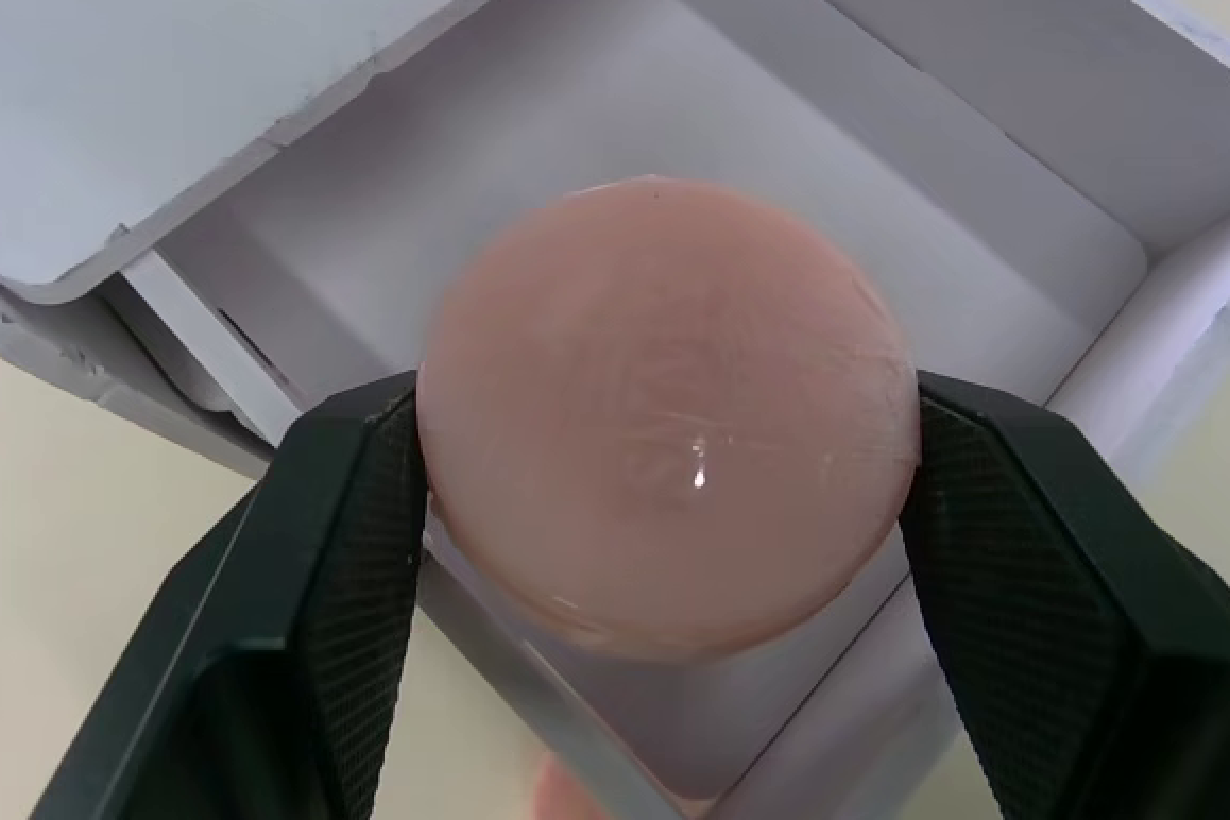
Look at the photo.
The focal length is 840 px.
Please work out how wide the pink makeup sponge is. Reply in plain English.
Close to 2.1 inches.

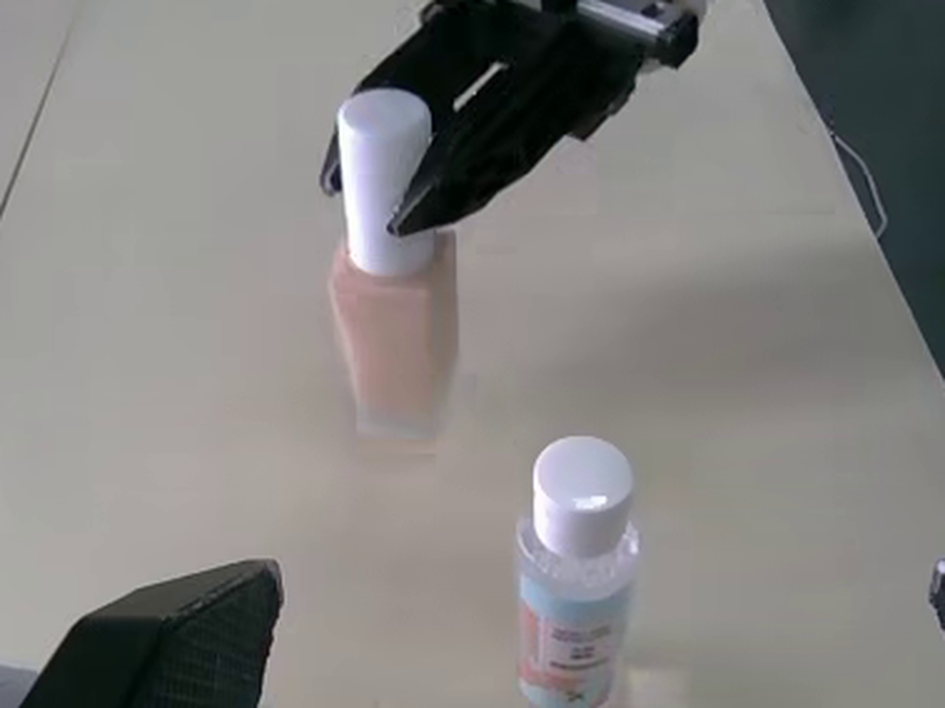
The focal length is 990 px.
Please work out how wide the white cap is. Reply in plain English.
Close to 0.9 inches.

